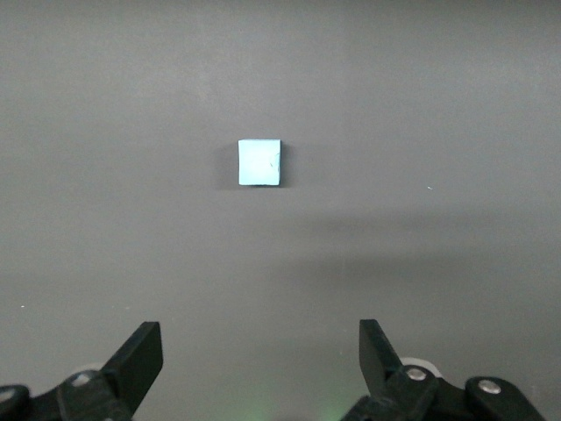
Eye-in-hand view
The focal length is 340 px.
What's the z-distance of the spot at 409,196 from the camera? About 540 mm
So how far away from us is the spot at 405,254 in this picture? About 562 mm
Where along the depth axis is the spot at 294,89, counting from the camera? About 508 mm
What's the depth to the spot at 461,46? About 490 mm
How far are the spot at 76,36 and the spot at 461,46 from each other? About 563 mm
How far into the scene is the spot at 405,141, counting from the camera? About 522 mm
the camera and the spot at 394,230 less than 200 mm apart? No
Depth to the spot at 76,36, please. About 494 mm
